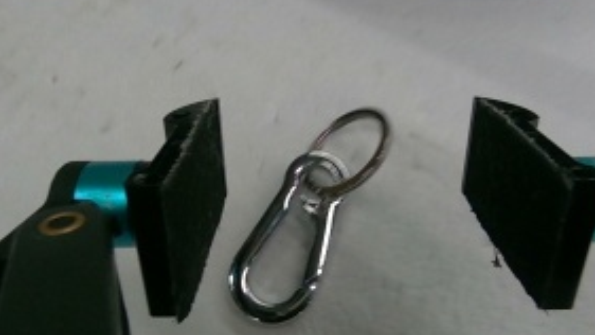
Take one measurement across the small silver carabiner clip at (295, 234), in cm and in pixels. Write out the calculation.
Real size ≈ 7.0 cm
Edge pixels: (252, 318), (359, 110)
Size in the image = √((359 - 252)² + (318 - 110)²) = 234 px
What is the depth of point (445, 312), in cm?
11.7
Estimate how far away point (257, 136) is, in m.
0.146
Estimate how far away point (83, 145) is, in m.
0.148
